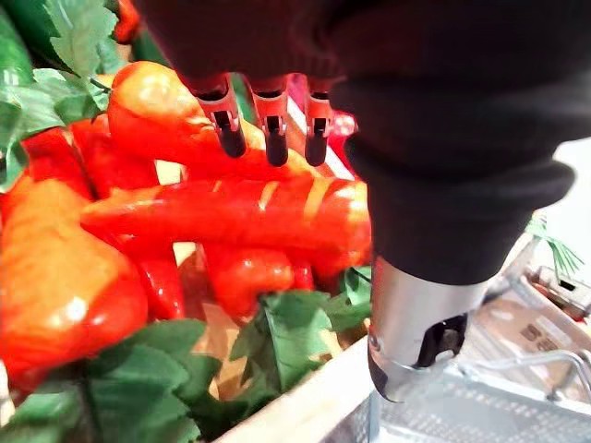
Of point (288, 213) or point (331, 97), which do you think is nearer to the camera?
point (331, 97)

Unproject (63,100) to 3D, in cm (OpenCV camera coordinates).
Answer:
(-16.0, -8.6, 18.5)

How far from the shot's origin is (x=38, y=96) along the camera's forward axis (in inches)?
7.03

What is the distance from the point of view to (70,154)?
0.17m

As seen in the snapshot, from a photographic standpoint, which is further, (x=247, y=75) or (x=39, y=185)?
(x=39, y=185)

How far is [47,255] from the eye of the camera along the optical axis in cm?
13.3

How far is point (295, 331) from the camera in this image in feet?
0.51

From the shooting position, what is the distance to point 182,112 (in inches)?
6.09

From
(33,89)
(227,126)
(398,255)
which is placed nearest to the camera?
(398,255)

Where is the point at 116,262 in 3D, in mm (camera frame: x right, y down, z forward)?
(-98, 17, 147)

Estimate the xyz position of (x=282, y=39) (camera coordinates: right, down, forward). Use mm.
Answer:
(-5, -46, 67)

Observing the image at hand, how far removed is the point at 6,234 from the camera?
0.14m

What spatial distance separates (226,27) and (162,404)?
0.15 meters

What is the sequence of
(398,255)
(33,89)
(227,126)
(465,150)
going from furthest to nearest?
(33,89)
(227,126)
(398,255)
(465,150)

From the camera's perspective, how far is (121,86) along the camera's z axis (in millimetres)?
153

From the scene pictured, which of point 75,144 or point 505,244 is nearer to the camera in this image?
point 505,244

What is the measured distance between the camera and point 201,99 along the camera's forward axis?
111 mm

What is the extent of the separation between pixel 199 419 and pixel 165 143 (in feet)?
0.48

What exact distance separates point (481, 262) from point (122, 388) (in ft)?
0.50

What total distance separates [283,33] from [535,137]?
0.06 metres

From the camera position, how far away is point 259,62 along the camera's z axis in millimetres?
78

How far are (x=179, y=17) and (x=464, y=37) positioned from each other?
60 millimetres

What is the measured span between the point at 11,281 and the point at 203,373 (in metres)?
0.10
